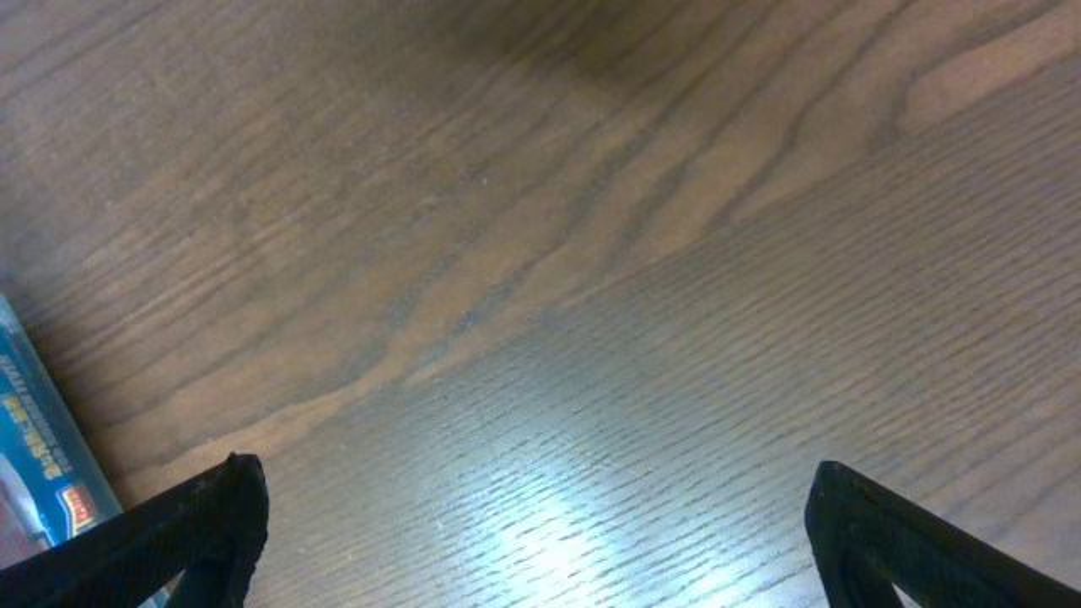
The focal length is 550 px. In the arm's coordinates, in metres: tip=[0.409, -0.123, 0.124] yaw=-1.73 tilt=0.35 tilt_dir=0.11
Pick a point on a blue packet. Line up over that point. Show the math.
Blue packet: at (58, 499)
Going straight down, the gripper lands at: (568, 357)
Error right in the picture ≈ -0.220 m
Error up in the picture ≈ -0.066 m
Picture right, in the arm's axes = (cos(yaw), sin(yaw)) = (cos(-1.73), sin(-1.73)) = (-0.159, -0.987)
Picture up, in the arm's axes = (-sin(yaw), cos(yaw)) = (0.987, -0.159)
Move = error right × picture right + error up × picture up = -0.220 × (-0.159, -0.987) + (-0.066) × (0.987, -0.159) = (-0.030, 0.228) m
New position = tip + move = (0.409, -0.123) + (-0.030, 0.228) = (0.379, 0.105) m
Distance to move = √((-0.030)² + 0.228²) = 0.230 m
Lined up before the move (within 0.02 m)? 0.230 ≥ 0.02, so no
